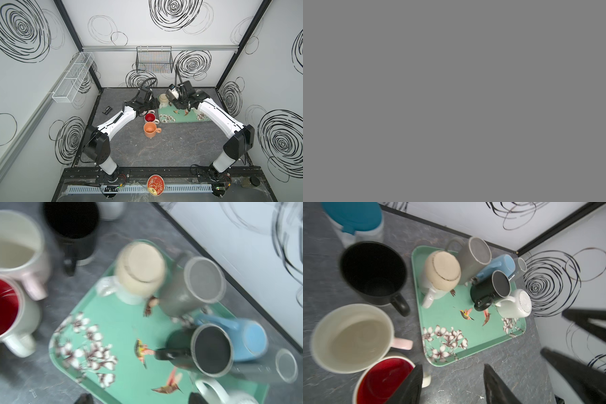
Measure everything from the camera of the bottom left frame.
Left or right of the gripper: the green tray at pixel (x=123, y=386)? Should be left.
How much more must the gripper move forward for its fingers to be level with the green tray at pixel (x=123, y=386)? 150 millimetres from the fingertips.
